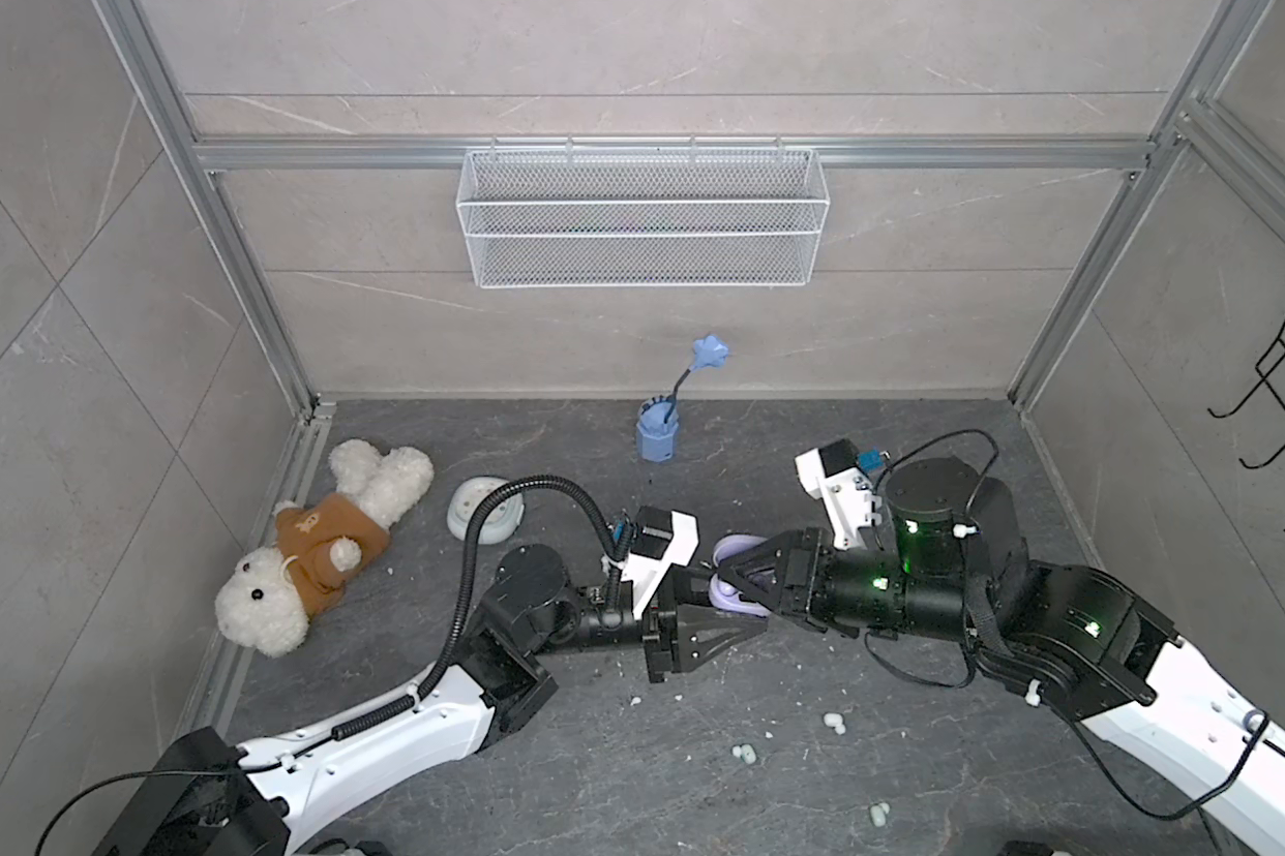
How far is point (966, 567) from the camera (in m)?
0.464
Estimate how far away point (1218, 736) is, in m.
0.413
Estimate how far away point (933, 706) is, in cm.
91.1
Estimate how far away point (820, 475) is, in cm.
59.2
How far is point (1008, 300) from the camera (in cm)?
113.6
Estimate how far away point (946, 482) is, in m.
0.468
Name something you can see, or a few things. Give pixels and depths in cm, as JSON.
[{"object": "white wire mesh basket", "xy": [578, 228], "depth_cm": 89.9}, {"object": "blue cup holder", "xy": [659, 417], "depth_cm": 108.8}, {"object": "white plush bear toy", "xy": [380, 487], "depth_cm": 98.6}]
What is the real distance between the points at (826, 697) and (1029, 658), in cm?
50.6
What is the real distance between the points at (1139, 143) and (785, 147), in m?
0.447
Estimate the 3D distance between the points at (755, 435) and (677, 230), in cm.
40.7
